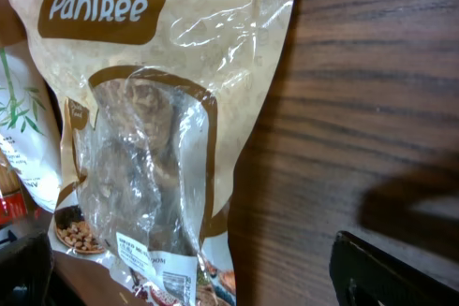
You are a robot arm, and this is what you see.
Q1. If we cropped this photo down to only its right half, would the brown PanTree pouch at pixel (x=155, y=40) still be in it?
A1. no

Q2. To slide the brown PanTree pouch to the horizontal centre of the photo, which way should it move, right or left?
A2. right

